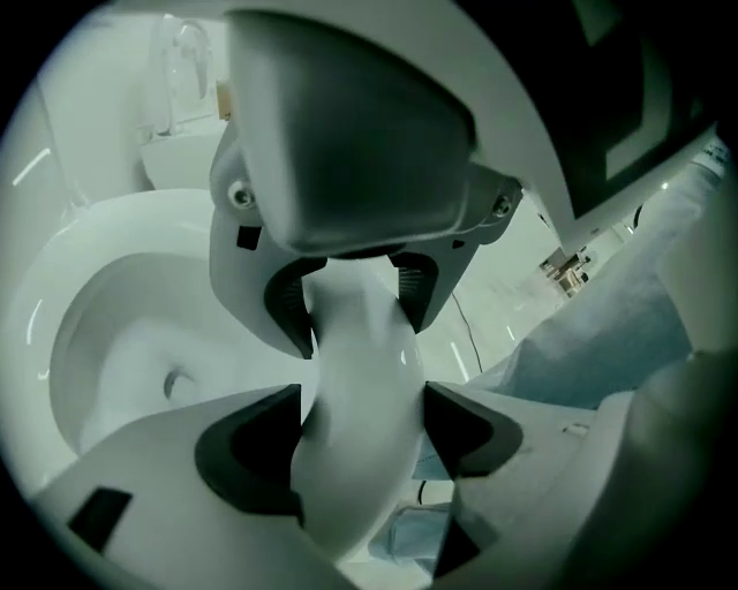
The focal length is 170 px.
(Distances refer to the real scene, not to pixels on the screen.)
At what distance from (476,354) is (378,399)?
33.84 inches

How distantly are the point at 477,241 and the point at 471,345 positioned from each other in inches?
32.36

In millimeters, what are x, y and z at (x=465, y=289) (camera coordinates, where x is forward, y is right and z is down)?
(1043, 633, -36)

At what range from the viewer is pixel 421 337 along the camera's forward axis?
2.428 ft

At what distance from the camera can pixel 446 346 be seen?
0.718m

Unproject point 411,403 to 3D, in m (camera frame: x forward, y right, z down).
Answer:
(0.064, 0.018, 0.045)

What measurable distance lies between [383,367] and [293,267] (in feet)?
0.190

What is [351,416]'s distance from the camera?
60mm

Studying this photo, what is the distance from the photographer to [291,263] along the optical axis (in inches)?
2.78

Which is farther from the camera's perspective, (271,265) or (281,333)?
(281,333)

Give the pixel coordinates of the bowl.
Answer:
(128, 334)

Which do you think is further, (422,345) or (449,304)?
(449,304)

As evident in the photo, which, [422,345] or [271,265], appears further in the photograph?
[422,345]

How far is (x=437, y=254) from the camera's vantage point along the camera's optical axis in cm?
8.9

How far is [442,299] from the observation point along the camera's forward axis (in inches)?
4.48

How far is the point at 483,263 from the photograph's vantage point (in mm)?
1273

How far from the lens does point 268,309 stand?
89 millimetres

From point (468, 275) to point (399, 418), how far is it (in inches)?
52.40
